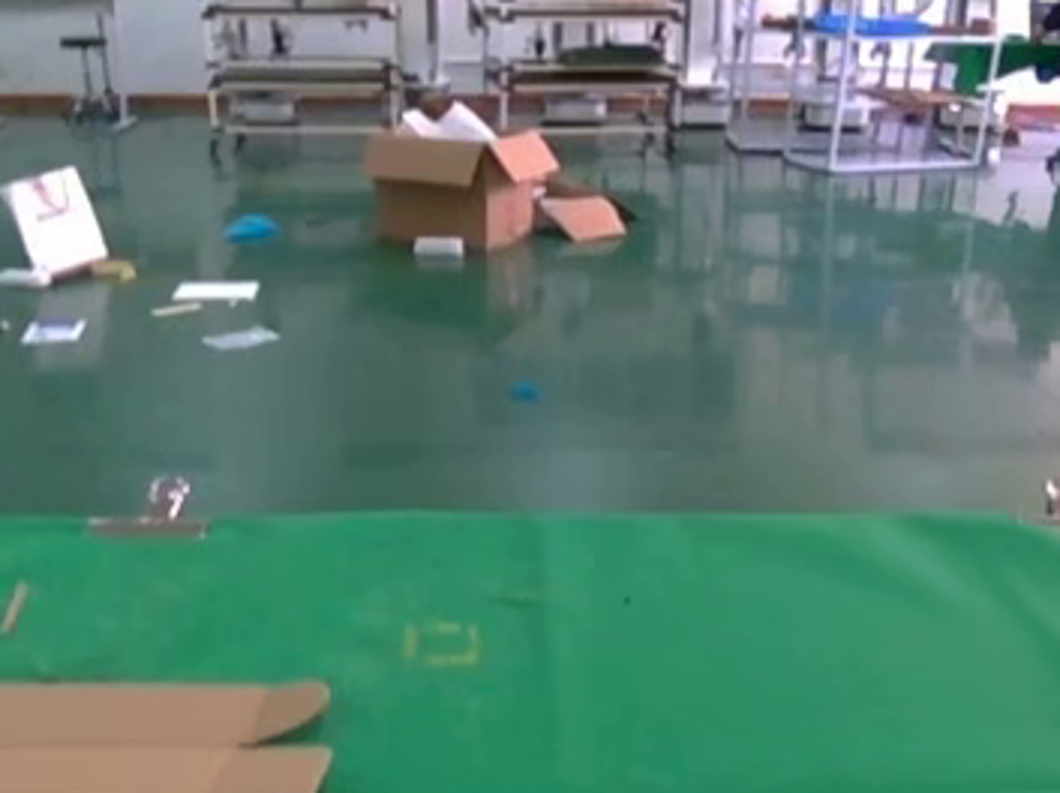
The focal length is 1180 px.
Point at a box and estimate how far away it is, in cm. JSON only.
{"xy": [436, 187], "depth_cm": 424.6}
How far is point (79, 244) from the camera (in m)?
3.916
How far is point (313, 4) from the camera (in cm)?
611.2
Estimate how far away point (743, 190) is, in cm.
558.6
